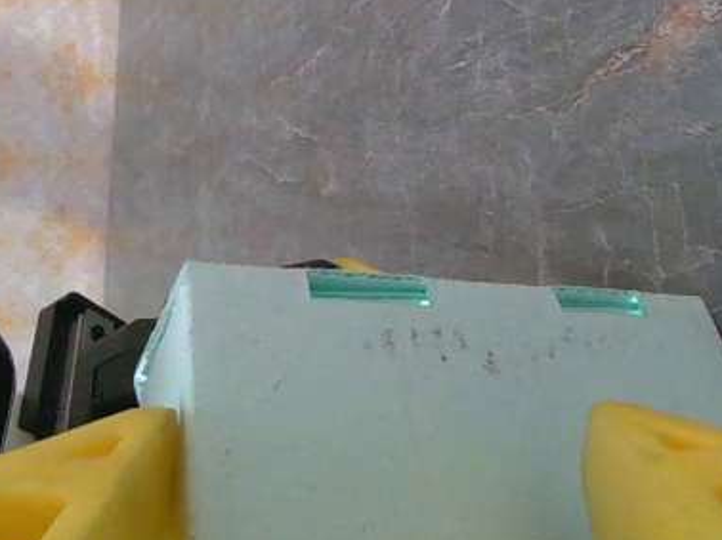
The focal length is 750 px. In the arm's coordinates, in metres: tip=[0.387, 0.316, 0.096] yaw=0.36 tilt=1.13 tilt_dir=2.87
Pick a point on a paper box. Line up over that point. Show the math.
Paper box: at (445, 367)
Going straight down, the gripper lands at: (388, 440)
Gap right in the picture ≈ -0.001 m
Gap up in the picture ≈ 0.008 m
Picture right, in the arm's axes = (cos(yaw), sin(yaw)) = (cos(0.36), sin(0.36)) = (0.936, 0.352)
Picture up, in the arm's axes = (-sin(yaw), cos(yaw)) = (-0.352, 0.936)
Move = gap right × picture right + gap up × picture up = -0.001 × (0.936, 0.352) + 0.008 × (-0.352, 0.936) = (-0.004, 0.007) m
New position = tip + move = (0.387, 0.316) + (-0.004, 0.007) = (0.383, 0.323) m
Distance to move = √((-0.004)² + 0.007²) = 0.008 m
Lined up before the move (within 0.02 m)? 0.008 < 0.02, so yes
